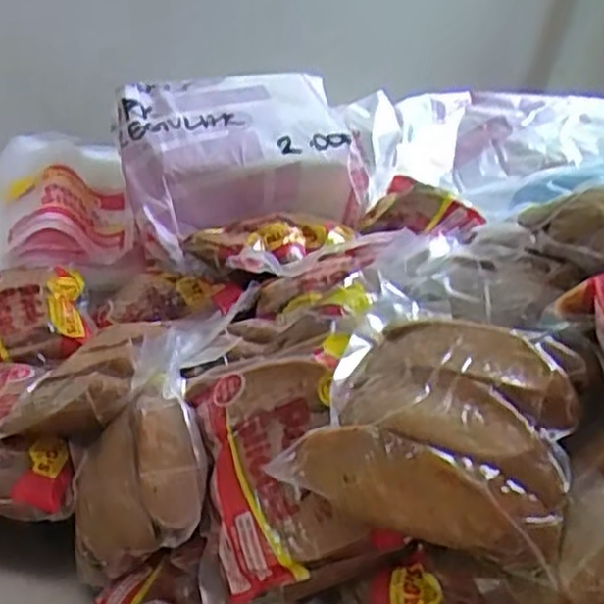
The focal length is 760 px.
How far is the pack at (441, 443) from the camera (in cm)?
34.5
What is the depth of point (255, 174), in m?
0.684
